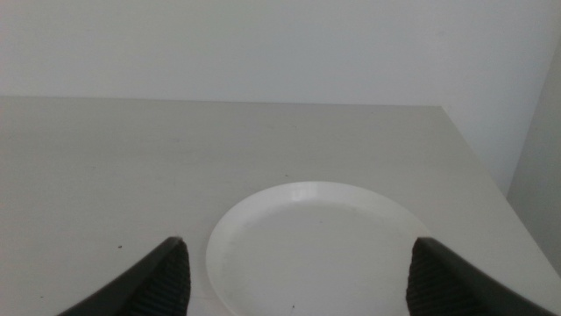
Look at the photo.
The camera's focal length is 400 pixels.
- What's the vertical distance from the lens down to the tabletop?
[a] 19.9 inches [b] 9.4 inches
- [b]
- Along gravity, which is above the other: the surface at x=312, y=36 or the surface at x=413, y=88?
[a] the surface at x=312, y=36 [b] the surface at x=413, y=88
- [a]
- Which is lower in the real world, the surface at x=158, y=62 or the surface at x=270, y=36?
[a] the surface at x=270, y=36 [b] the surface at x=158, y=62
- [b]
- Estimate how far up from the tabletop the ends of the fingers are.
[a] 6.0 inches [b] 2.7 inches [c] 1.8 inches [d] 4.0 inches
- [a]
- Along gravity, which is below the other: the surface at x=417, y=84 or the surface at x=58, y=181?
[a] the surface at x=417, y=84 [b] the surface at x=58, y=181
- [b]
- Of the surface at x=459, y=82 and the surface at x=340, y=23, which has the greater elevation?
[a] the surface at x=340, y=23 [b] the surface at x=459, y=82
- [a]
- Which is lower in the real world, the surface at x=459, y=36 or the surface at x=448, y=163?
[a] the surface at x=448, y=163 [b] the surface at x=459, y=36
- [a]
